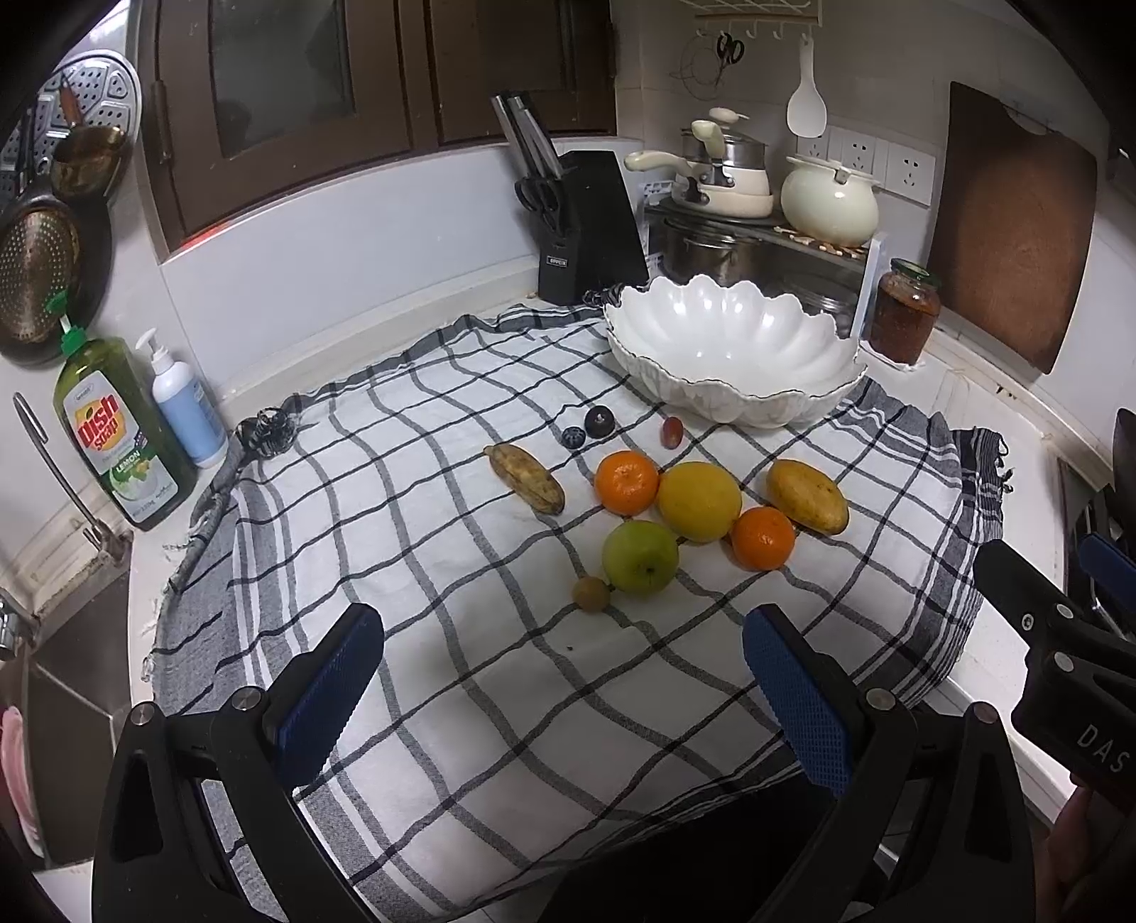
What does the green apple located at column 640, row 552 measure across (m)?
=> Approximately 0.048 m.
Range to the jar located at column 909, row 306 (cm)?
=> Approximately 42.8 cm.
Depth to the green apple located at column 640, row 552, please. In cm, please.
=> Approximately 26.2 cm.
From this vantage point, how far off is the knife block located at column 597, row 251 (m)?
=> Approximately 0.564 m.
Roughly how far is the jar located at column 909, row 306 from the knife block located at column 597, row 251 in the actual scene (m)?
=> Approximately 0.460 m.
